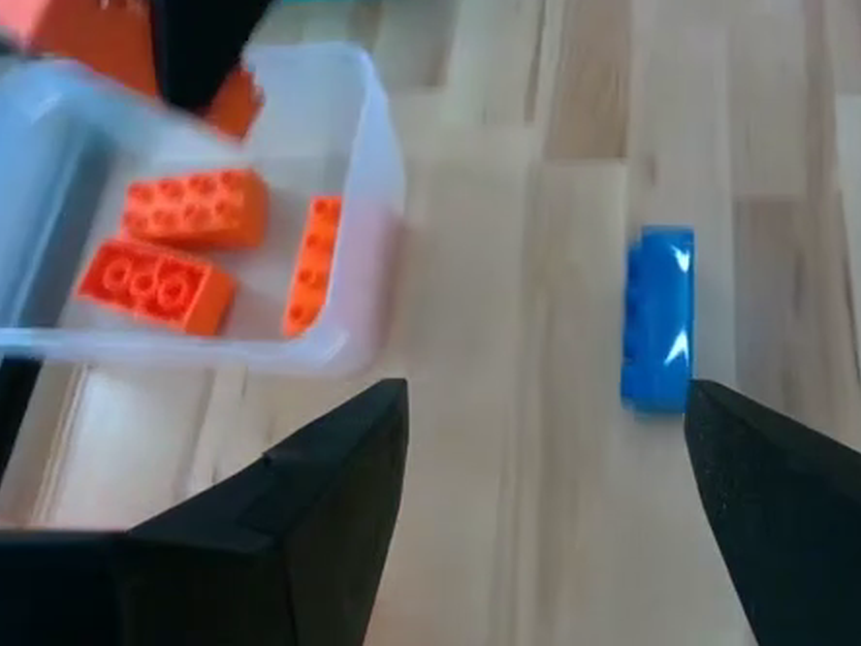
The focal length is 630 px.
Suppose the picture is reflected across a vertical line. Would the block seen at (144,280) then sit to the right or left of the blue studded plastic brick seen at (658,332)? right
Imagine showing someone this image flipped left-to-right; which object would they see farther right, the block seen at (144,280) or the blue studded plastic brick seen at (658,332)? the block
